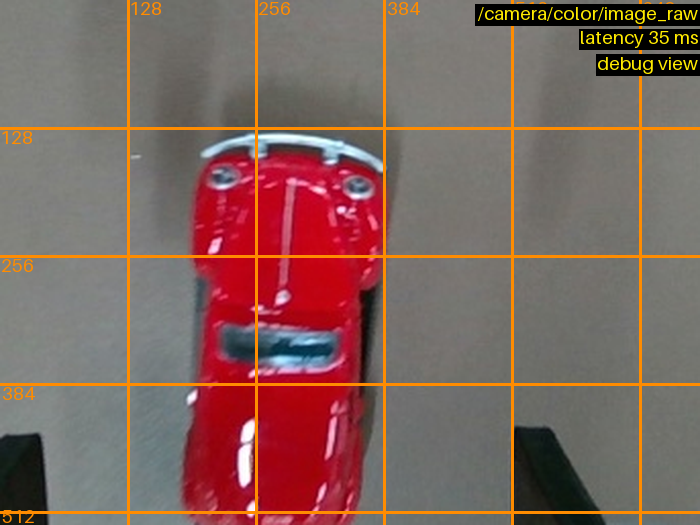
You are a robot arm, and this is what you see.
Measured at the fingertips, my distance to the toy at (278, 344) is two centimetres.
